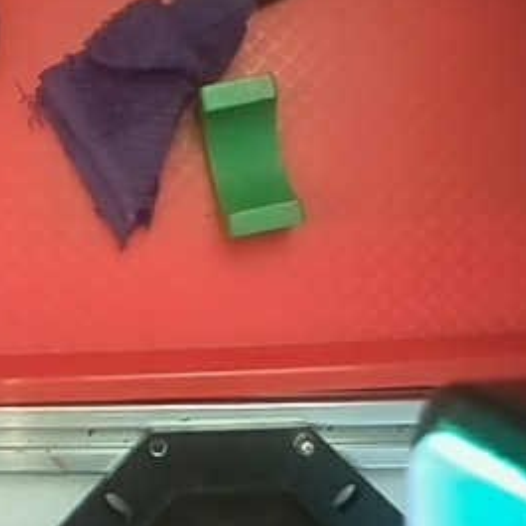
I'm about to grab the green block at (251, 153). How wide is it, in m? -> 0.030 m.
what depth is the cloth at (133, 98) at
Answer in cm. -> 26.7 cm.
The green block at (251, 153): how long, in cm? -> 6.1 cm.
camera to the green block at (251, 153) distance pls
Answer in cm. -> 27.2 cm.
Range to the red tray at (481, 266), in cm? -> 28.4 cm.
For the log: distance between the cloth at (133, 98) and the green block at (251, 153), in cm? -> 5.3 cm.
